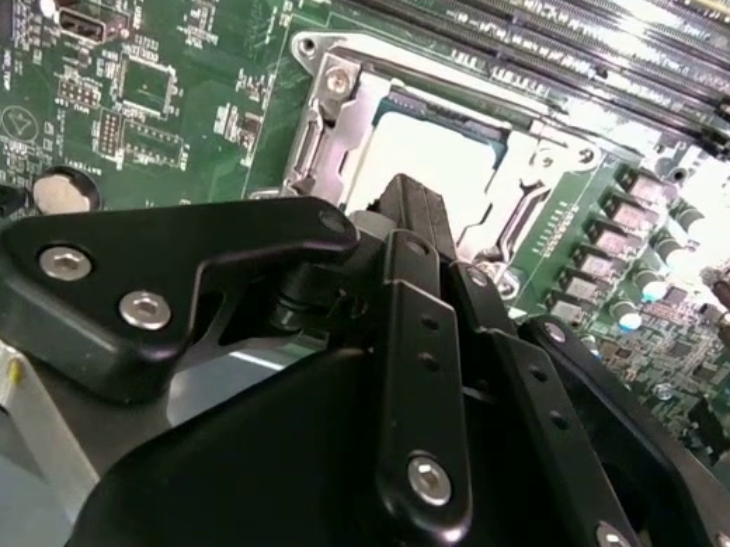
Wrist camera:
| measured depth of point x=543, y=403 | 89 mm. |
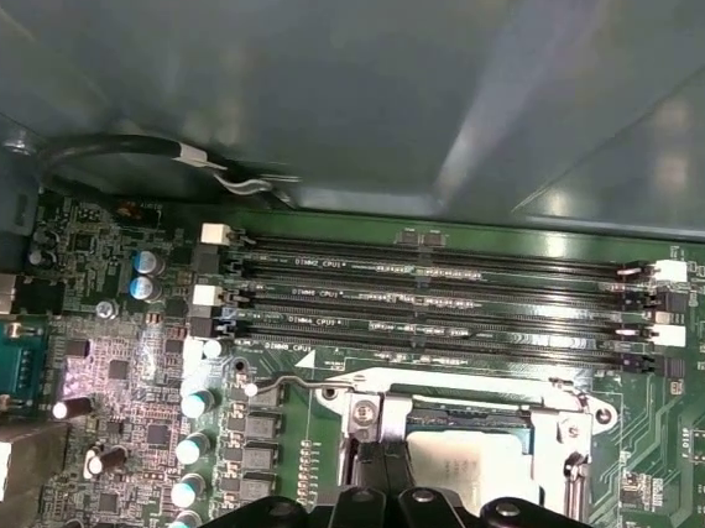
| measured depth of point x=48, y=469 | 161 mm. |
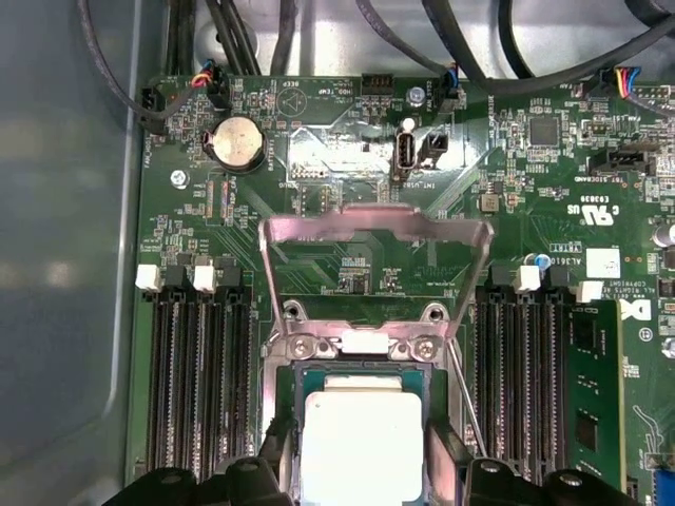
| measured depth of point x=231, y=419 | 158 mm. |
